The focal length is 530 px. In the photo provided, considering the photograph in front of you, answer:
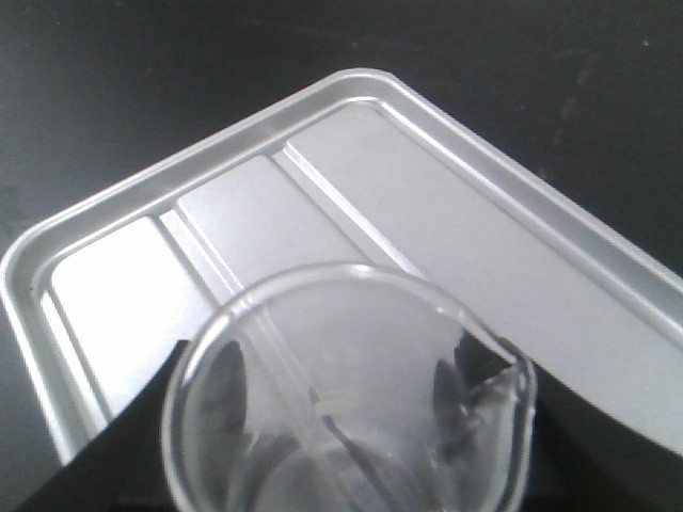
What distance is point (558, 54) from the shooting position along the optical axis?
0.212 m

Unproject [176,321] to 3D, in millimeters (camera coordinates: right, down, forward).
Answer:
(-45, 22, 145)

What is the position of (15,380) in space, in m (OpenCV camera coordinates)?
(-0.085, 0.037, 0.138)

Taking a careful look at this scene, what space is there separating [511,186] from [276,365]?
0.294ft

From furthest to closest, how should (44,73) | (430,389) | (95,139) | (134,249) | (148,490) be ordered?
(44,73)
(95,139)
(134,249)
(430,389)
(148,490)

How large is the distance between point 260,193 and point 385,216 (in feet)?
0.136

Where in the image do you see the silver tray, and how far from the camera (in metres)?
(448, 204), 0.163 metres

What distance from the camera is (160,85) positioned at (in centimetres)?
21.6

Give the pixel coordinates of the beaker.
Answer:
(347, 400)

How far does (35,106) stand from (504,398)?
210mm

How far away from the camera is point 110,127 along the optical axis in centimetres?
20.2

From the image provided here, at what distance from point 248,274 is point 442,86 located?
0.108m

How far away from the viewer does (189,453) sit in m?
0.082

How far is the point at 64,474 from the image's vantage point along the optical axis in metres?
0.072

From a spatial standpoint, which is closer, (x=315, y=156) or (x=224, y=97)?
(x=315, y=156)

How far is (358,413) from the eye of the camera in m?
0.130

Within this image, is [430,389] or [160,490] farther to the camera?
[430,389]

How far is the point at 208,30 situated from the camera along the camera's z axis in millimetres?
241

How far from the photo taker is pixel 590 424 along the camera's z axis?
0.079m
